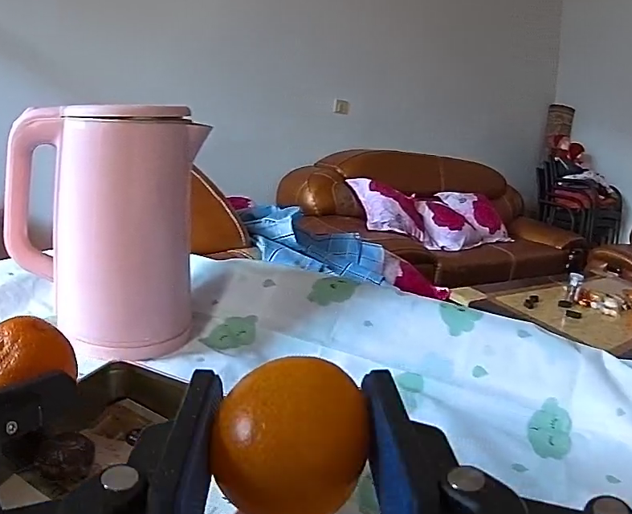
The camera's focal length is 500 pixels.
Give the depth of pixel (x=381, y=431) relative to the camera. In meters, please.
about 0.10 meters
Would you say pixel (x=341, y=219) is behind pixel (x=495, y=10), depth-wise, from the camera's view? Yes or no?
no
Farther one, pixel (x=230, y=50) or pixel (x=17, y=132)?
pixel (x=230, y=50)
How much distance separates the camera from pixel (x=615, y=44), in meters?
about 3.62 meters
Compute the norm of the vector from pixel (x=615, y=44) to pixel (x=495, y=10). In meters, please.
about 1.28 meters
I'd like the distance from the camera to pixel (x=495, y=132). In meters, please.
about 3.84 meters
